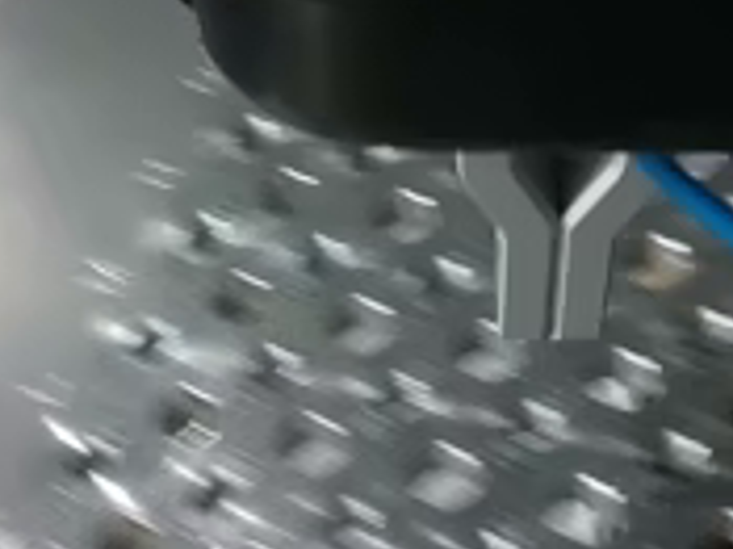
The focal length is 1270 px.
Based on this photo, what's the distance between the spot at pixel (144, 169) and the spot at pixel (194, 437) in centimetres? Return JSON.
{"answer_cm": 5.1}

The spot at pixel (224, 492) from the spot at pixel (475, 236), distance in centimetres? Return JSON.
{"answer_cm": 5.4}

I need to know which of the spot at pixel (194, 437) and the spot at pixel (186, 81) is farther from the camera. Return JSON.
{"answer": "spot at pixel (186, 81)"}

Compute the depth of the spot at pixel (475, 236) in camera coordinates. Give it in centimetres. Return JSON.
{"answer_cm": 19.6}

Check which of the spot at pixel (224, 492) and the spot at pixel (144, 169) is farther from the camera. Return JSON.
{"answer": "spot at pixel (144, 169)"}

